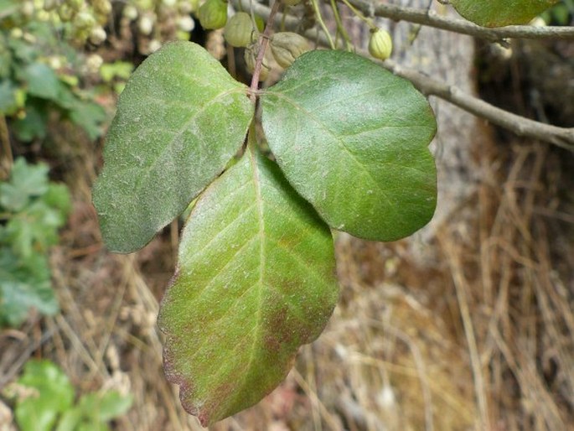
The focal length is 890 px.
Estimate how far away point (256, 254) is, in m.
0.158
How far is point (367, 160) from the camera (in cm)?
15.7
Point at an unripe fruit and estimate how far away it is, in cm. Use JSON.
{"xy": [287, 47], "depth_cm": 17.8}
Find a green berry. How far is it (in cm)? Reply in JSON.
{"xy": [239, 30], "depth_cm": 18.0}
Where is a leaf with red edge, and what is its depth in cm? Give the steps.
Pixel: (246, 289)
Endpoints: (209, 423), (276, 166)
Size in pixels = √((276 - 209)² + (423 - 166)²) = 266 px
Physical size ≈ 4.7 cm
Distance = focal length × physical size / size in pixels = 890 × 4.7 / 266 = 15.7 cm
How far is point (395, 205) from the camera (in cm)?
15.9
